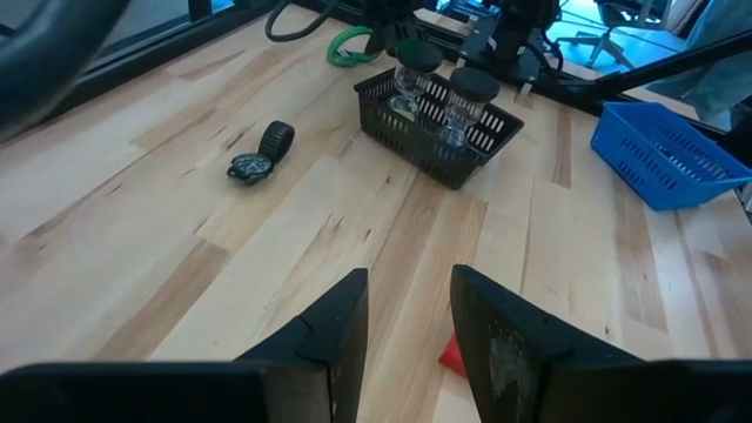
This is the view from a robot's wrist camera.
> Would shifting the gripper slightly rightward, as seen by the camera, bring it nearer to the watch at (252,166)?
no
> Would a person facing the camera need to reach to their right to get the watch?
yes
